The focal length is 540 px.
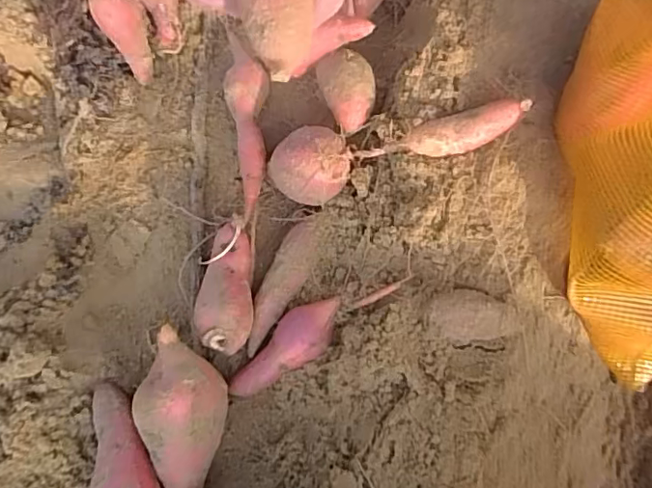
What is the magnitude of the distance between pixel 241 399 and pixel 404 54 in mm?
349

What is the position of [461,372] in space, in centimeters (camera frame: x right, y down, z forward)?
(11.0, 10.4, 43.3)

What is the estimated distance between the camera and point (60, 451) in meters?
0.419

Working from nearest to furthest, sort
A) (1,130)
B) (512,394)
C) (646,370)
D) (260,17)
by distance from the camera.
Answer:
(260,17), (512,394), (646,370), (1,130)

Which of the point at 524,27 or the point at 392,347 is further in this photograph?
the point at 524,27

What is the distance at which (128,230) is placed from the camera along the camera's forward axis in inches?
19.28

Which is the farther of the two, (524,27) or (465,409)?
(524,27)

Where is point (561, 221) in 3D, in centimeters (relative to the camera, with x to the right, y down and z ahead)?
(20.8, -2.0, 46.7)

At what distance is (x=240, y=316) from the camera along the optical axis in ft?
1.432

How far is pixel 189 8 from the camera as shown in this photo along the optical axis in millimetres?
541

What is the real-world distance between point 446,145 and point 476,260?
0.331ft

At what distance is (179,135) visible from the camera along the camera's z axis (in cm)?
51.6

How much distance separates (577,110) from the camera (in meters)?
0.443

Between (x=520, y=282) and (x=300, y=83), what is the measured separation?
0.918 feet

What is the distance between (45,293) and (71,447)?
0.127m

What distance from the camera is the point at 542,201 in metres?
0.464

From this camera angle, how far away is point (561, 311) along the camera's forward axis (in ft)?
1.514

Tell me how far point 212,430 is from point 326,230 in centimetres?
18.5

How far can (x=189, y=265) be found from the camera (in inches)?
18.70

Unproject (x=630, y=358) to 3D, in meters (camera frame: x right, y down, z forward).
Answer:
(0.269, 0.101, 0.466)

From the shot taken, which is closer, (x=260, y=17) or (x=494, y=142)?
(x=260, y=17)

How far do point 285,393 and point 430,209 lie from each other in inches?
7.63

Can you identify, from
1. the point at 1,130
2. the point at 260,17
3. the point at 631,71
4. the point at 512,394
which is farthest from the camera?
the point at 1,130
